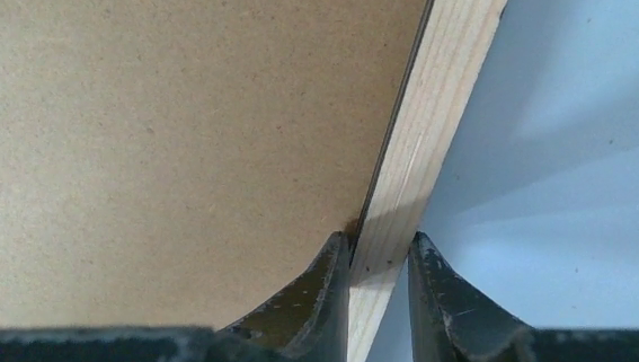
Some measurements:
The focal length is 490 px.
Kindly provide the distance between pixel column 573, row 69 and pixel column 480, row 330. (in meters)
Somewhere around 0.083m.

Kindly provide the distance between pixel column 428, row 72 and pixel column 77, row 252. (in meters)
Somewhere around 0.141m.

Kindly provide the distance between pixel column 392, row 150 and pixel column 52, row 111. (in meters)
Somewhere around 0.103m.

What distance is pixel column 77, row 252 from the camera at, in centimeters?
Roughly 18.4cm from the viewpoint.

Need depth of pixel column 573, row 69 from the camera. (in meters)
Its depth is about 0.120m.

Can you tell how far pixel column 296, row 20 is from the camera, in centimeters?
The depth is 12.7cm.

